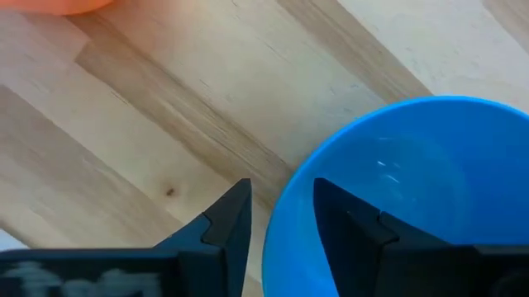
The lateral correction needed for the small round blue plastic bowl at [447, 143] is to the right.
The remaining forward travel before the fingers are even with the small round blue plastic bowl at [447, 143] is two centimetres.
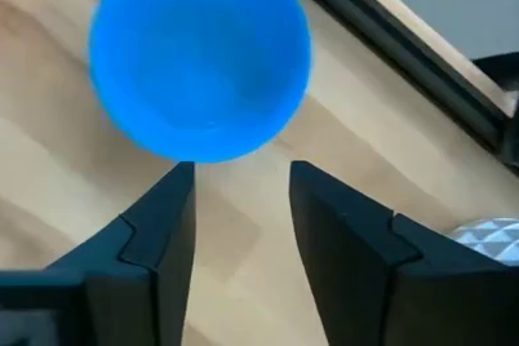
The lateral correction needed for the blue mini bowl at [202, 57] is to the left.
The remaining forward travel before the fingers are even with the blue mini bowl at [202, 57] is seventeen centimetres.
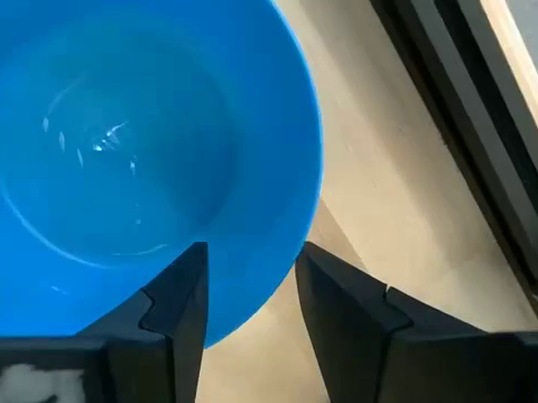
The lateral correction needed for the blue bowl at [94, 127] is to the left.
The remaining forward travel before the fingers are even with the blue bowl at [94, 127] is four centimetres.
